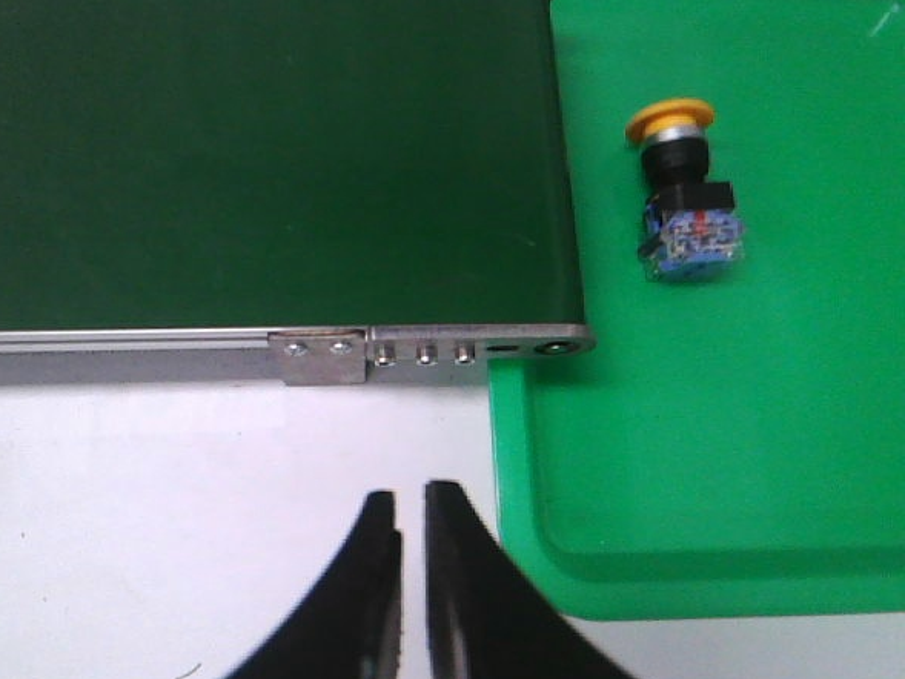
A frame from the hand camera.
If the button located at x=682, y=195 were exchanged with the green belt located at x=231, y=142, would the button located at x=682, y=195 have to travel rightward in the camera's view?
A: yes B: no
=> B
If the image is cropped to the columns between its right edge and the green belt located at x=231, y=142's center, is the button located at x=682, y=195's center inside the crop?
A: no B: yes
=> B
